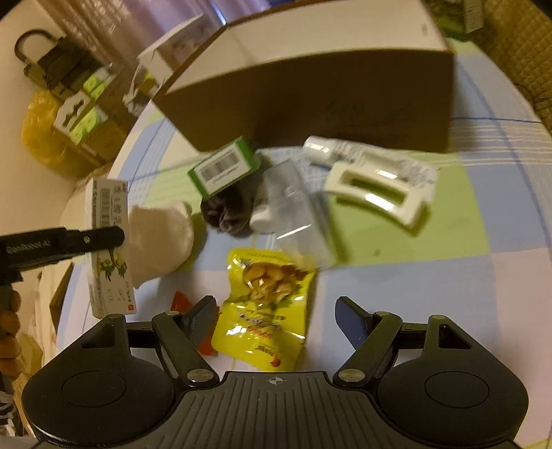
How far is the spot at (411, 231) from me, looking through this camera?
8.0 in
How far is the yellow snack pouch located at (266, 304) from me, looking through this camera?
8.3 in
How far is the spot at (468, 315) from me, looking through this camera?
6.0 in
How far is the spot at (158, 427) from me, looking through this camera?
1.5 in
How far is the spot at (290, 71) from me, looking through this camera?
7.7 in
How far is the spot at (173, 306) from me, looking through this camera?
9.7 in
